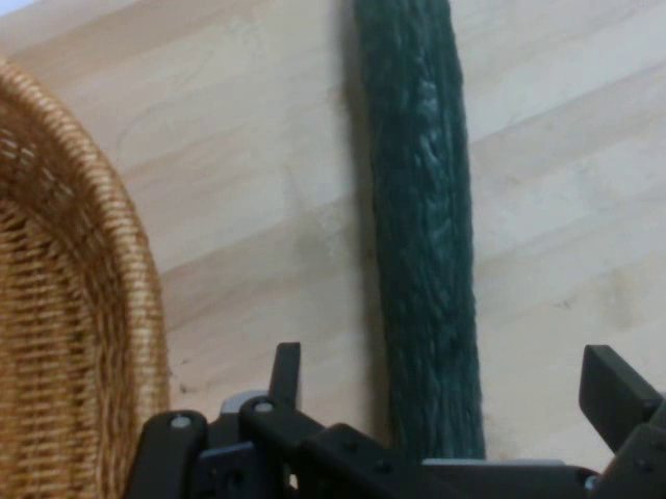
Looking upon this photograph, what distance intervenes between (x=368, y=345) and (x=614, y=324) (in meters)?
0.099

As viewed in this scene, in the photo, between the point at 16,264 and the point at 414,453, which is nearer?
the point at 414,453

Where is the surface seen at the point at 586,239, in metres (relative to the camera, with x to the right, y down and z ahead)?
(0.104, -0.004, 0.262)

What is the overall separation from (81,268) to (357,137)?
0.416 feet

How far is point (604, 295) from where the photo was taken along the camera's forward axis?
25.8 centimetres

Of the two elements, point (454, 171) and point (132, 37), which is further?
point (132, 37)

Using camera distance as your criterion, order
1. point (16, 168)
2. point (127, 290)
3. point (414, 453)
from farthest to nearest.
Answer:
point (16, 168) → point (414, 453) → point (127, 290)

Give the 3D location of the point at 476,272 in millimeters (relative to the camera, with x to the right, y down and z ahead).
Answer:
(59, 10, 261)

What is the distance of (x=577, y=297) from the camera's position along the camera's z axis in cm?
25.8

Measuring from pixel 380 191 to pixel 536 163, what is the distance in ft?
0.246

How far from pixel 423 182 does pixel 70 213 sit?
14.2cm

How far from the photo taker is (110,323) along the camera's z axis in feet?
0.819

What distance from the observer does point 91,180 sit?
193 mm

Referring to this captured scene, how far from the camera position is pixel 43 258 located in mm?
263

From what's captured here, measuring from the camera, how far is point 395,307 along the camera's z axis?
23.0cm

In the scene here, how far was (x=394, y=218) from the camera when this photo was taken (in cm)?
23.2

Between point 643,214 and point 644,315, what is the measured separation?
1.64 inches

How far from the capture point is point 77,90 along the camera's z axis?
0.278 metres

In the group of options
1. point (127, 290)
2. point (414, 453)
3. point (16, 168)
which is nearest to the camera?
point (127, 290)

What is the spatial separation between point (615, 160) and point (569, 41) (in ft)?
0.184

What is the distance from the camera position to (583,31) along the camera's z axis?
0.276 m

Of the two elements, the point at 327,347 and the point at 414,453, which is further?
the point at 327,347

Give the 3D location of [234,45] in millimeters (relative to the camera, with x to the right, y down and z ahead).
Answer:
(-44, -90, 280)
